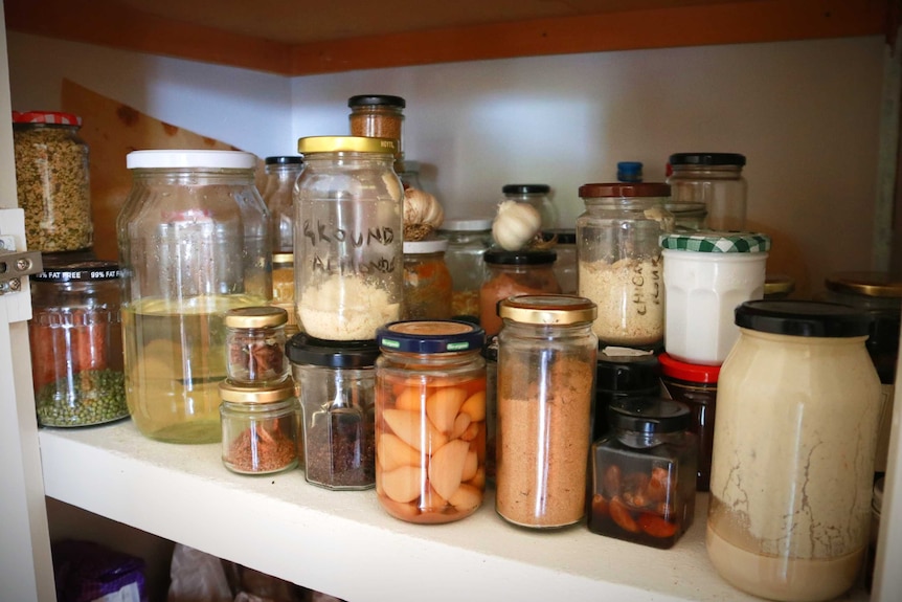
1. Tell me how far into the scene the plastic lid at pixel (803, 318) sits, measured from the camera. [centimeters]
Approximately 55.9 centimeters.
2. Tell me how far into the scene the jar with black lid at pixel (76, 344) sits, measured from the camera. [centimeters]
Approximately 78.9 centimeters.
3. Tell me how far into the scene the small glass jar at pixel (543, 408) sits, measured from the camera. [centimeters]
Approximately 62.9 centimeters.
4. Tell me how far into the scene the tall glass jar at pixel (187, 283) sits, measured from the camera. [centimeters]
Approximately 76.8 centimeters.
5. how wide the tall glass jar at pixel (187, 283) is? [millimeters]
Somewhere near 108 millimeters.
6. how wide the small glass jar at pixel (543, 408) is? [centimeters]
I'd put it at 5.5 centimeters.
